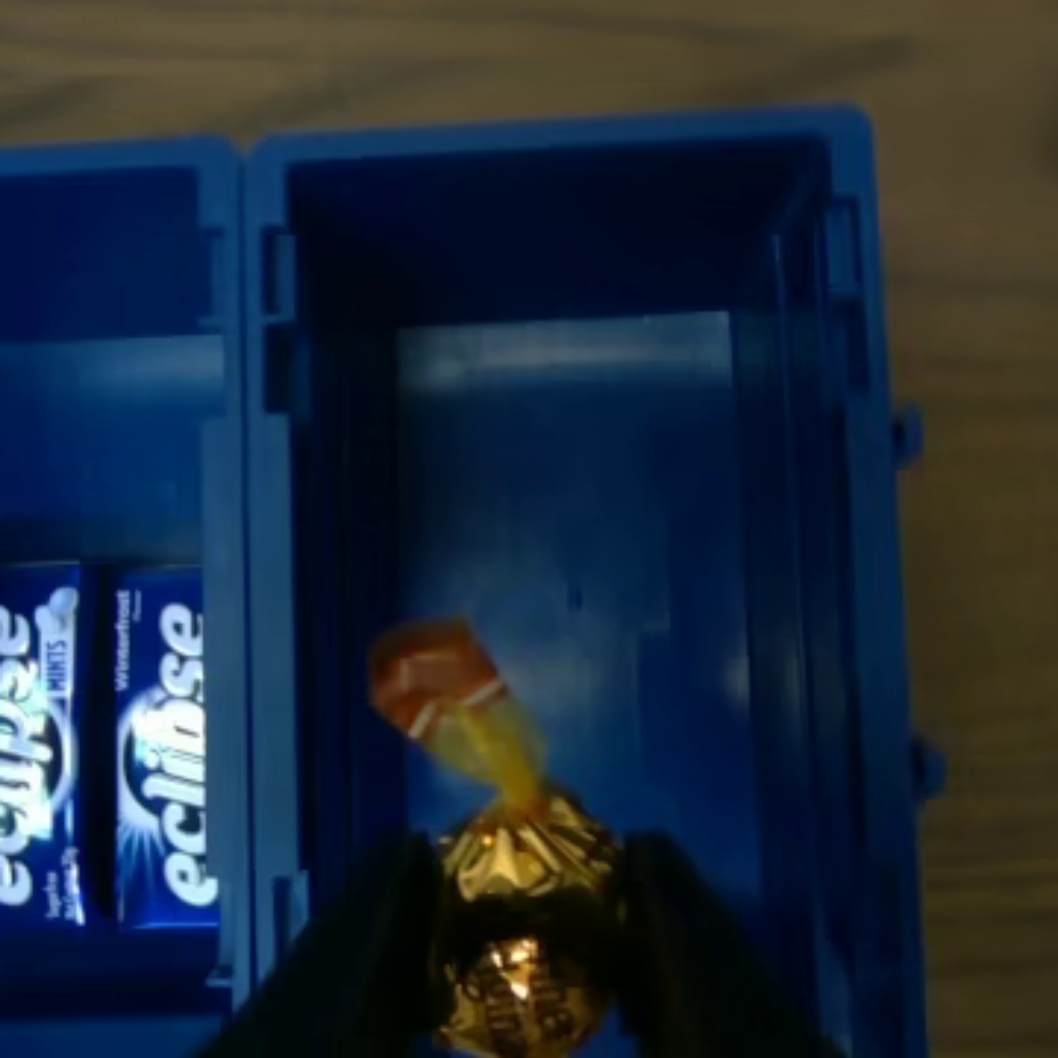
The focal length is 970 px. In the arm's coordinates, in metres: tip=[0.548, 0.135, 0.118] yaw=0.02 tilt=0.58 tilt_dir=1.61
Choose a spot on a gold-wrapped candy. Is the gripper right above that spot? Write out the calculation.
Gold-wrapped candy: at (521, 880)
Where the gripper would land: (547, 833)
Error right in the picture ≈ -0.002 m
Error up in the picture ≈ 0.000 m
Picture right, in the arm's axes = (cos(yaw), sin(yaw)) = (cos(0.02), sin(0.02)) = (1.000, 0.020)
Picture up, in the arm's axes = (-sin(yaw), cos(yaw)) = (-0.020, 1.000)
Move = error right × picture right + error up × picture up = -0.002 × (1.000, 0.020) + 0.000 × (-0.020, 1.000) = (-0.002, 0.000) m
New position = tip + move = (0.548, 0.135) + (-0.002, 0.000) = (0.546, 0.135) m
Length of the move = √((-0.002)² + 0.000²) = 0.002 m
Lined up (within 0.02 m)? 0.002 < 0.02, so yes
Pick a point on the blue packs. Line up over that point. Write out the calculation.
Blue packs: at (77, 747)
Where the gripper would land: (547, 833)
Error right in the picture ≈ -0.097 m
Error up in the picture ≈ -0.006 m (measured in the arm's xy plane; from this camera angle, the point appears above the landing spot)
Picture right, in the arm's axes = (cos(yaw), sin(yaw)) = (cos(0.02), sin(0.02)) = (1.000, 0.020)
Picture up, in the arm's axes = (-sin(yaw), cos(yaw)) = (-0.020, 1.000)
Move = error right × picture right + error up × picture up = -0.097 × (1.000, 0.020) + (-0.006) × (-0.020, 1.000) = (-0.097, -0.008) m
New position = tip + move = (0.548, 0.135) + (-0.097, -0.008) = (0.451, 0.127) m
Length of the move = √((-0.097)² + (-0.008)²) = 0.097 m
Lined up before the move (within 0.02 m)? 0.097 ≥ 0.02, so no
